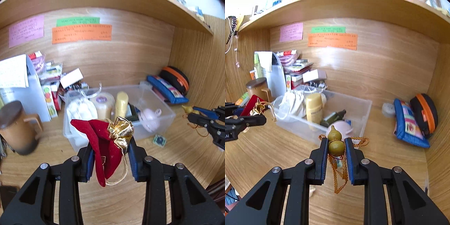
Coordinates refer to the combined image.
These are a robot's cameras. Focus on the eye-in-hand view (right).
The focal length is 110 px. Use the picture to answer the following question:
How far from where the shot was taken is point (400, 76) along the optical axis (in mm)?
332

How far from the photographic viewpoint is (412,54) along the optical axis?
26.8cm

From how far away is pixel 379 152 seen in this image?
24.7 cm

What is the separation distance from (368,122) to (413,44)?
33.3 centimetres

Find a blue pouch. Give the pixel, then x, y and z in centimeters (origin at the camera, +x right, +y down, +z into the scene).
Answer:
(408, 126), at (19.5, 3.7, 24.6)

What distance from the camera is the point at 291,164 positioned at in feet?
0.66

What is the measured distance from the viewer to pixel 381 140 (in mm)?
281

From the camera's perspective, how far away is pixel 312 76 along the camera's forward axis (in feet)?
1.23

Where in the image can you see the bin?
(364, 107)

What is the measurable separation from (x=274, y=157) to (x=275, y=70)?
1.063 feet

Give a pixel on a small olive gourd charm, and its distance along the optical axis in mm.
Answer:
(335,143), 109 mm

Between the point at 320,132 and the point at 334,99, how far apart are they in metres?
0.16

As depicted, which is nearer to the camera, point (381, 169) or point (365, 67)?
point (381, 169)

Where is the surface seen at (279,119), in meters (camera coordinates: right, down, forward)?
(-0.160, 0.018, 0.263)

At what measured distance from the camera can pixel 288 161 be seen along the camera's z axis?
0.21m

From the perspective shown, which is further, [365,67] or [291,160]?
[365,67]

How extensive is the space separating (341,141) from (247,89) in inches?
14.84

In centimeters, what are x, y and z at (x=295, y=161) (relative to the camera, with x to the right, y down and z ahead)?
(-9.6, 11.0, 21.1)

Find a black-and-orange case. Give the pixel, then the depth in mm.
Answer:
(425,114), 224 mm

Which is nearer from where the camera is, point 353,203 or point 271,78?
point 353,203

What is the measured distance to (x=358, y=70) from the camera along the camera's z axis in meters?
0.38
